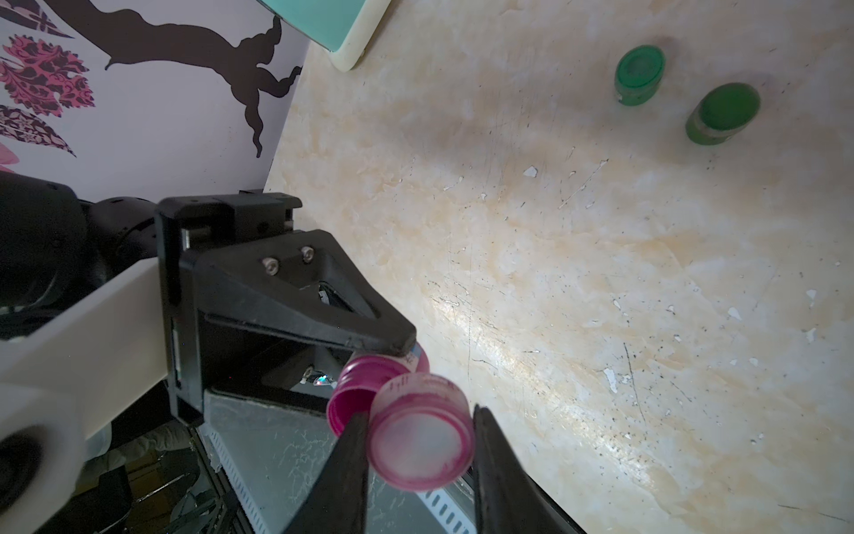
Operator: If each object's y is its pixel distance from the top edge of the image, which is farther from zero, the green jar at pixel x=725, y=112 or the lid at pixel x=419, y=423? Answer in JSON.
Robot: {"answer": "the lid"}
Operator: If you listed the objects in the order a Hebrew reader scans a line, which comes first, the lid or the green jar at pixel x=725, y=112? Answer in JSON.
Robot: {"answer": "the green jar"}
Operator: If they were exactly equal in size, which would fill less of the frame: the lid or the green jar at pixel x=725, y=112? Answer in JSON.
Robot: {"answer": "the green jar"}
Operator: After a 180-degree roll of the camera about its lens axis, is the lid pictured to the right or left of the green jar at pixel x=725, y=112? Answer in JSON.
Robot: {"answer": "right"}
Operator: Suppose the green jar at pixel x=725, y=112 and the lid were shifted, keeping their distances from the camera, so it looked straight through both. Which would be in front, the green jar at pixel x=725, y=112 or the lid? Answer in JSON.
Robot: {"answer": "the lid"}
